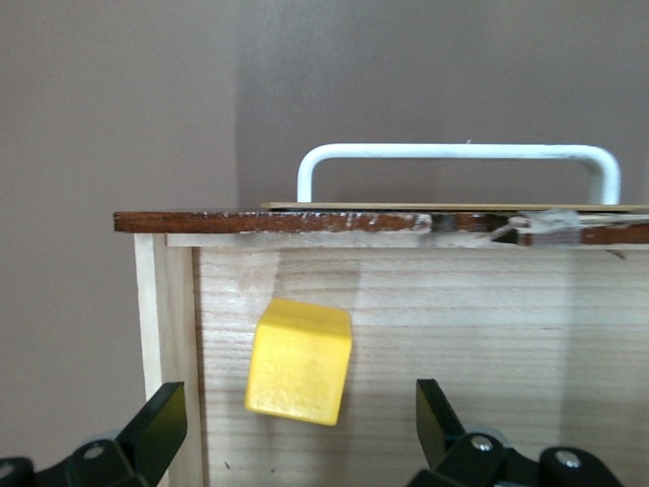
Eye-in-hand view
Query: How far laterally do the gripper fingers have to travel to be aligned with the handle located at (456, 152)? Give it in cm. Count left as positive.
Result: -7.6
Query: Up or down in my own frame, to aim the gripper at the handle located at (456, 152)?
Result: up
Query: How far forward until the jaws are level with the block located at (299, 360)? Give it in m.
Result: 0.036
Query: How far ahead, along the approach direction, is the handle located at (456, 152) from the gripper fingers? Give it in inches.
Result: 1.7
